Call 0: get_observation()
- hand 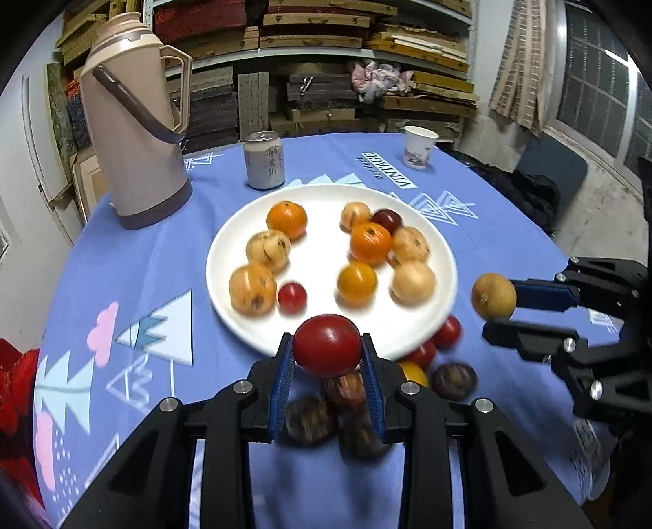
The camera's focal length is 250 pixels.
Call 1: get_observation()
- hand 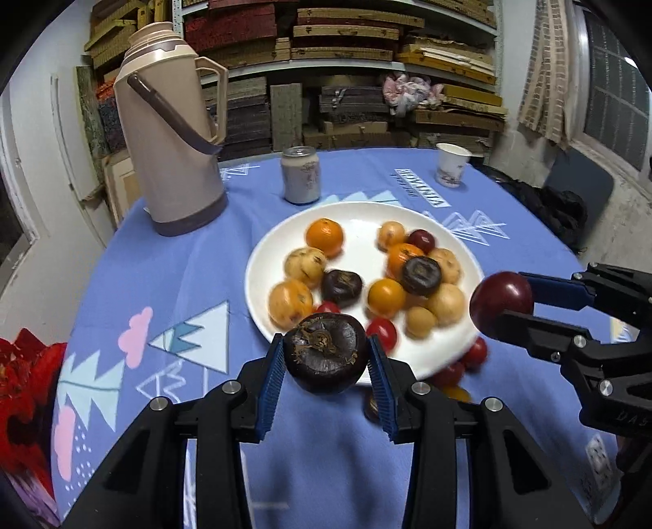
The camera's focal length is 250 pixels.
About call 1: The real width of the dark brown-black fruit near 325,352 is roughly four centimetres.
